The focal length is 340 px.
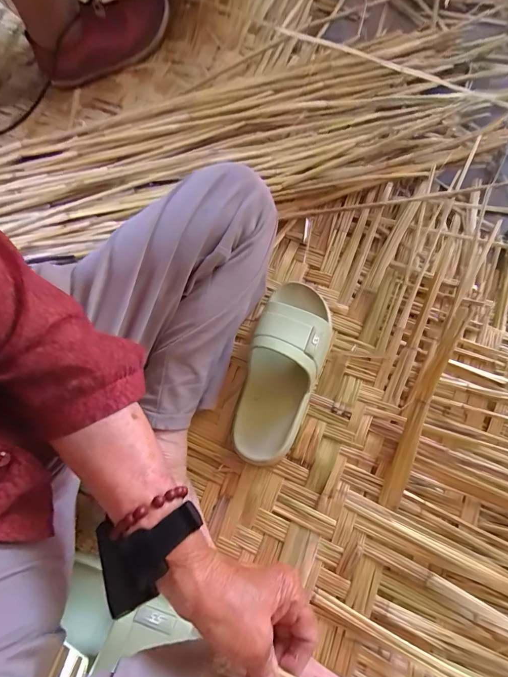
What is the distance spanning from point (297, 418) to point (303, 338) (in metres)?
0.095

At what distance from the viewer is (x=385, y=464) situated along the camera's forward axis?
15.24 inches

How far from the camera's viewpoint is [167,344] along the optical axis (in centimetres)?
39.8

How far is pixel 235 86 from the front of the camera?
0.624 metres

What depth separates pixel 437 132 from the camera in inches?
21.96

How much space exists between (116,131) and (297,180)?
0.933 ft

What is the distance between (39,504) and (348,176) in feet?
1.759

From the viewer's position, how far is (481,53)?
0.615m

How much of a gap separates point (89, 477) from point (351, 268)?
0.412 metres

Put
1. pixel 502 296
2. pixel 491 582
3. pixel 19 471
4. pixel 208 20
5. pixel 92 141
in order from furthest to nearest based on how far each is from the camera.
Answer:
pixel 208 20, pixel 92 141, pixel 502 296, pixel 491 582, pixel 19 471

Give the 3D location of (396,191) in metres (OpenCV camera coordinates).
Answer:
(0.226, -0.226, 0.548)

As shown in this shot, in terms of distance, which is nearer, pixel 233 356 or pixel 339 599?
pixel 339 599

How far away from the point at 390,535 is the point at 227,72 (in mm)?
759

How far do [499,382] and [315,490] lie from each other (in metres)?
0.262

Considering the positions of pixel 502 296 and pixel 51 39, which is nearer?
pixel 502 296

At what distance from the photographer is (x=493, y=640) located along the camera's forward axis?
31.7 cm

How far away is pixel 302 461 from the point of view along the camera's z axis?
1.332 ft

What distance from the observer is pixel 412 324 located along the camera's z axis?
0.448 m

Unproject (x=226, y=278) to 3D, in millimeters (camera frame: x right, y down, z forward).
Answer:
(-29, -65, 406)

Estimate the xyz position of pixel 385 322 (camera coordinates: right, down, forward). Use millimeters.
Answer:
(178, -19, 451)

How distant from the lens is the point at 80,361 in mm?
252

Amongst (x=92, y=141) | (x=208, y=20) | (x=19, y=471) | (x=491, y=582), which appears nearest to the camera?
(x=19, y=471)
